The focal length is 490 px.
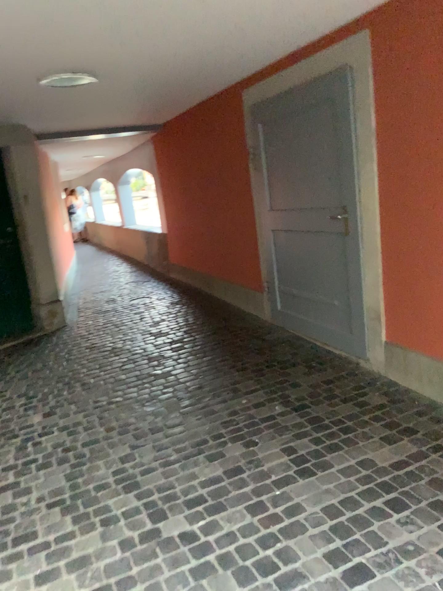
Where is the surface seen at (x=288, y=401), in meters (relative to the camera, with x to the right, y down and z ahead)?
(0.41, 0.69, 2.98)

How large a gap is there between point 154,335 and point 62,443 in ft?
6.09

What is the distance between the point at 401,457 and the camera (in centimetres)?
232

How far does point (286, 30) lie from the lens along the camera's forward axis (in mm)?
2811

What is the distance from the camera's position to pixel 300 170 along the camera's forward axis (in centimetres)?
362

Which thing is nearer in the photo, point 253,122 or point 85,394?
point 85,394

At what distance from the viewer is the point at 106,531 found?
2.04 m

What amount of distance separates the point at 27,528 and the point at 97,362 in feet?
6.47

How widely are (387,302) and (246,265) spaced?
77.7 inches

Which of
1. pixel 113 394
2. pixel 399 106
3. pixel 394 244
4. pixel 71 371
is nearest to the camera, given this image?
pixel 399 106

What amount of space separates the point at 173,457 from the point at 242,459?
36 centimetres

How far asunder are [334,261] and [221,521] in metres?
2.00

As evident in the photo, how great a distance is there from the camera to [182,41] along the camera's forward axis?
2.76 meters

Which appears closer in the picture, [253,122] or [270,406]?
[270,406]

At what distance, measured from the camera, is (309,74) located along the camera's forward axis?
10.7 ft

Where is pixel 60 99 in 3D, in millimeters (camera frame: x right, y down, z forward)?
(-1233, -1457, 3766)

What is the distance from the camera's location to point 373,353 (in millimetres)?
3252

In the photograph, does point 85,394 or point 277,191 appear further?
point 277,191

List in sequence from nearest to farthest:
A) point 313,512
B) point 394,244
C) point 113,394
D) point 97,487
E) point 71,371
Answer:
point 313,512
point 97,487
point 394,244
point 113,394
point 71,371

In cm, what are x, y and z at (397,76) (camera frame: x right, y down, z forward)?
(94, -114, 262)

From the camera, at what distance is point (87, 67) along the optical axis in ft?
9.82

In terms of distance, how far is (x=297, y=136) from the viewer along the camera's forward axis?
11.7 ft

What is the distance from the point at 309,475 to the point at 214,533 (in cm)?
53
